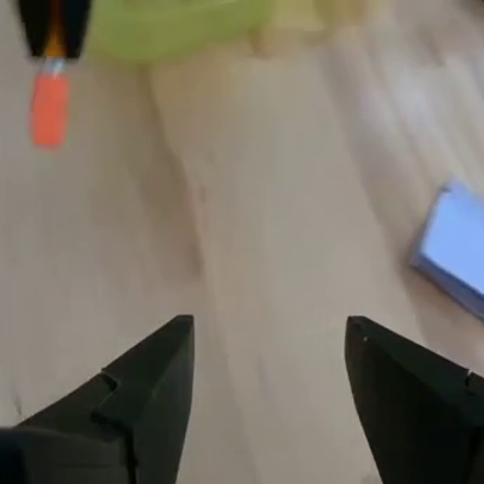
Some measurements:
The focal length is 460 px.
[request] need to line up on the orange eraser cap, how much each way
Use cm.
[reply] 6.9 cm left / 5.5 cm up
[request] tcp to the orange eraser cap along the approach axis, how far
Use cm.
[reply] 6.0 cm
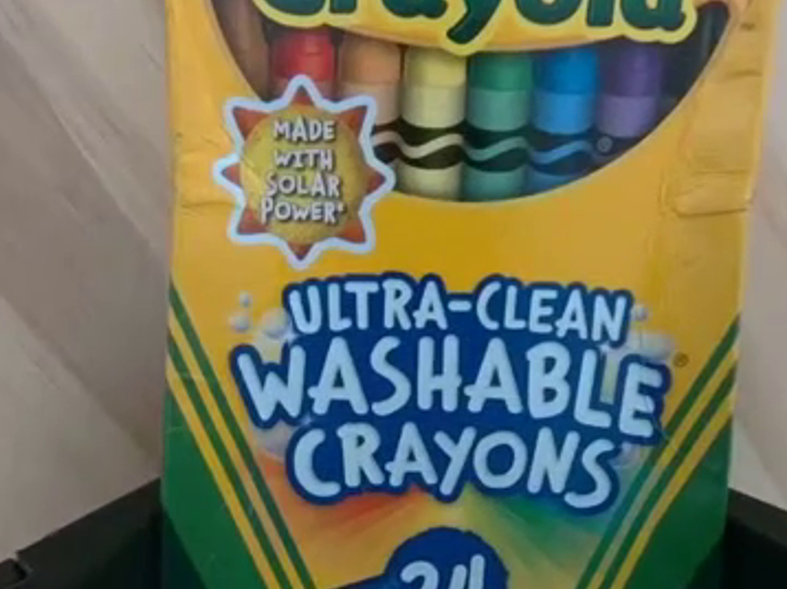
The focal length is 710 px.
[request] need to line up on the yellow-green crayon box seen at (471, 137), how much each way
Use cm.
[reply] 0.1 cm right / 5.2 cm up
